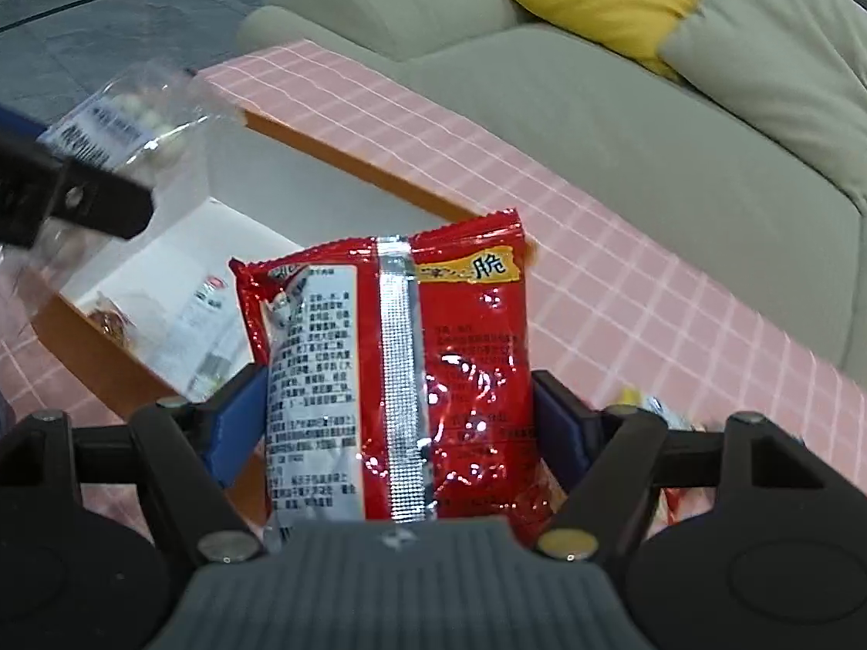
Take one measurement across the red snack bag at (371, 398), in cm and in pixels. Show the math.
True span ≈ 6.0 cm
Edge pixels: (267, 415), (529, 374)
Span in pixels = √((529 − 267)² + (415 − 374)²) = 265 px
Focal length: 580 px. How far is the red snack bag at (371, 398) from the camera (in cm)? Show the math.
Distance from the camera = focal length × true span / span in pixels = 580 × 6.0 / 265 = 13.1 cm
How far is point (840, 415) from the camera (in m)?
0.426
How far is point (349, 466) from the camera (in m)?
0.114
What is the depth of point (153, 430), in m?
0.082
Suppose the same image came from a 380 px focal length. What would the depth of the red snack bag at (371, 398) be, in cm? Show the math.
Distance from the camera = focal length × true span / span in pixels = 380 × 6.0 / 265 = 8.6 cm
